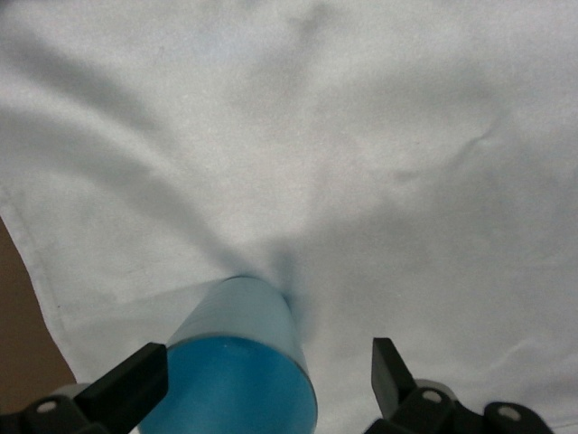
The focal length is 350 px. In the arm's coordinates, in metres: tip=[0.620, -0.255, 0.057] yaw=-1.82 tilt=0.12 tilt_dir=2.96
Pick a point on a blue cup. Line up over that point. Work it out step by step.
Blue cup: at (239, 379)
Going straight down, the gripper lands at: (269, 353)
Error right in the picture: about -0.012 m
Error up in the picture: about 0.001 m
Picture right, in the arm's axes = (cos(yaw), sin(yaw)) = (cos(-1.82), sin(-1.82)) = (-0.247, -0.969)
Picture up, in the arm's axes = (-sin(yaw), cos(yaw)) = (0.969, -0.247)
Move = error right * picture right + error up * picture up = -0.012 * (-0.247, -0.969) + 0.001 * (0.969, -0.247) = (0.004, 0.011) m
New position = tip + move = (0.620, -0.255) + (0.004, 0.011) = (0.624, -0.244) m
Length of the move = sqrt(0.004^2 + 0.011^2) = 0.012 m
Lined up to begin with (within 0.02 m)? 0.012 < 0.02, so yes
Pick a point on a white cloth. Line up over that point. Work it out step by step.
White cloth: at (370, 157)
Going straight down, the gripper lands at: (269, 353)
Error right in the picture: about 0.057 m
Error up in the picture: about 0.088 m
Picture right, in the arm's axes = (cos(yaw), sin(yaw)) = (cos(-1.82), sin(-1.82)) = (-0.247, -0.969)
Picture up, in the arm's axes = (-sin(yaw), cos(yaw)) = (0.969, -0.247)
Move = error right * picture right + error up * picture up = 0.057 * (-0.247, -0.969) + 0.088 * (0.969, -0.247) = (0.071, -0.077) m
New position = tip + move = (0.620, -0.255) + (0.071, -0.077) = (0.691, -0.332) m
Length of the move = sqrt(0.071^2 + (-0.077)^2) = 0.105 m
Lined up to begin with (within 0.02 m)? 0.105 >= 0.02, so no
